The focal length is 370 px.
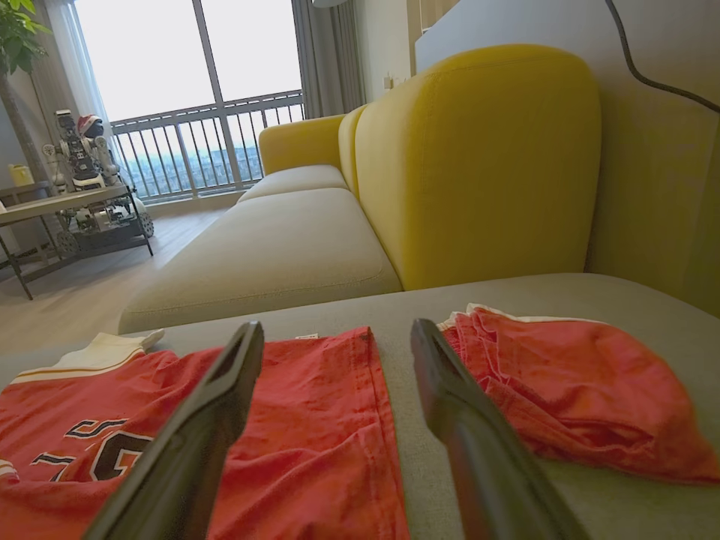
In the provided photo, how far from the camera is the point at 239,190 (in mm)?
3919

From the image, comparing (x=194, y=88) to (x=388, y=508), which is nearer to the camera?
(x=388, y=508)

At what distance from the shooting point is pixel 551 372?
27.5cm

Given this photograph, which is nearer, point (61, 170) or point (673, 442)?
point (673, 442)

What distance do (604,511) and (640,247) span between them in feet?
1.569

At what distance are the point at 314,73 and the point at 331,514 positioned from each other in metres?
3.828

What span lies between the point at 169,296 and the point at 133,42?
3964 mm

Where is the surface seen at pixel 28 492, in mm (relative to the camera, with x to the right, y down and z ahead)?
(-221, 148, 213)

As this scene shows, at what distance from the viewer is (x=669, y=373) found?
25.6cm

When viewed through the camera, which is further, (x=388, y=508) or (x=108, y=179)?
(x=108, y=179)

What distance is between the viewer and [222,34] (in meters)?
3.493

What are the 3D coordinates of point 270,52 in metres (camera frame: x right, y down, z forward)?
(-0.844, -2.040, 3.562)

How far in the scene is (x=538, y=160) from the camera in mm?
594

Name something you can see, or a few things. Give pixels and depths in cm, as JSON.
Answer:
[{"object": "jersey", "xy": [301, 421], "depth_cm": 27.2}]

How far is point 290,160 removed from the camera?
2866mm

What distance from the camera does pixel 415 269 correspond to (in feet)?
2.242

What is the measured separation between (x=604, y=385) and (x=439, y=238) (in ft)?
1.308

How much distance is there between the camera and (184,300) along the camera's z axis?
675 millimetres
